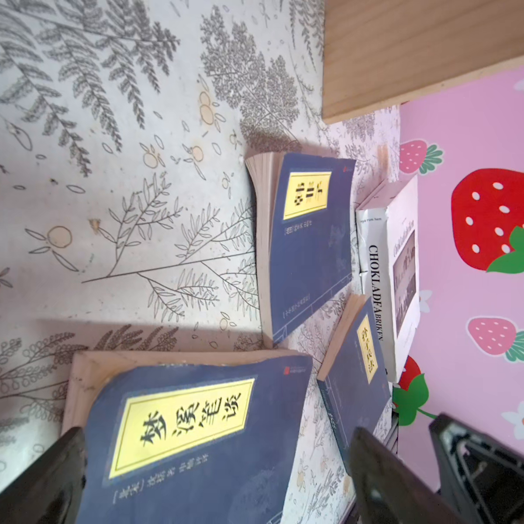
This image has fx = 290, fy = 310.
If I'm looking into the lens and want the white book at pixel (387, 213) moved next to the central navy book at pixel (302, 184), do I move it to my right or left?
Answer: right
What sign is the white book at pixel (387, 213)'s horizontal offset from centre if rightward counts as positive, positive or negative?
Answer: positive
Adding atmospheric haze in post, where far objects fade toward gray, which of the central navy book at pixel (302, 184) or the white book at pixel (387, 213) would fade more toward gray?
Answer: the white book
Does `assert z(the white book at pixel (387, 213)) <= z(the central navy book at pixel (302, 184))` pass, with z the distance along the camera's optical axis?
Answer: no
